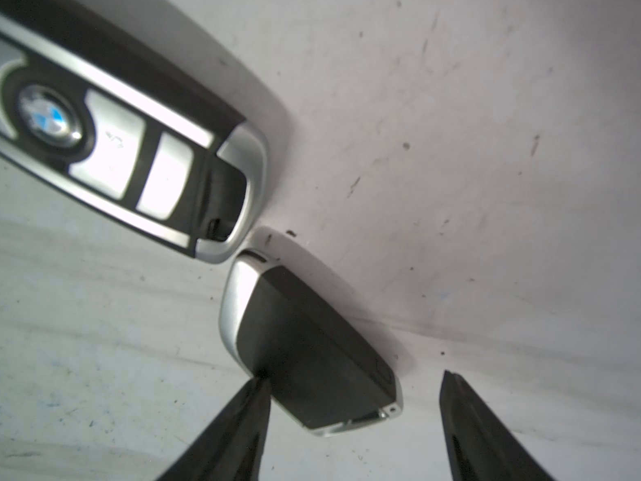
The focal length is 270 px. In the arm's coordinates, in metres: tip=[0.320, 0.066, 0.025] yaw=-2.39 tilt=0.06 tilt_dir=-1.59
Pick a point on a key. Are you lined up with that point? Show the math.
Key: at (302, 330)
Spot straight below the gripper: (354, 391)
Error right in the image ≈ -0.018 m
Error up in the image ≈ 0.025 m
Image right, in the arm's axes = (cos(yaw), sin(yaw)) = (cos(-2.39), sin(-2.39)) = (-0.731, -0.683)
Image up, in the arm's axes = (-sin(yaw), cos(yaw)) = (0.683, -0.731)
Move = error right × image right + error up × image up = -0.018 × (-0.731, -0.683) + 0.025 × (0.683, -0.731) = (0.030, -0.006) m
New position = tip + move = (0.320, 0.066) + (0.030, -0.006) = (0.350, 0.060) m
Length of the move = √(0.030² + (-0.006)²) = 0.031 m
Lined up (within 0.02 m)? 0.031 ≥ 0.02, so no
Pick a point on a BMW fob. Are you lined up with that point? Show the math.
BMW fob: at (99, 131)
Spot straight below the gripper: (354, 391)
Error right in the image ≈ -0.056 m
Error up in the image ≈ 0.080 m
Image right, in the arm's axes = (cos(yaw), sin(yaw)) = (cos(-2.39), sin(-2.39)) = (-0.731, -0.683)
Image up, in the arm's axes = (-sin(yaw), cos(yaw)) = (0.683, -0.731)
Move = error right × image right + error up × image up = -0.056 × (-0.731, -0.683) + 0.080 × (0.683, -0.731) = (0.096, -0.020) m
New position = tip + move = (0.320, 0.066) + (0.096, -0.020) = (0.416, 0.046) m
Length of the move = √(0.096² + (-0.020)²) = 0.098 m
Lined up (within 0.02 m)? 0.098 ≥ 0.02, so no
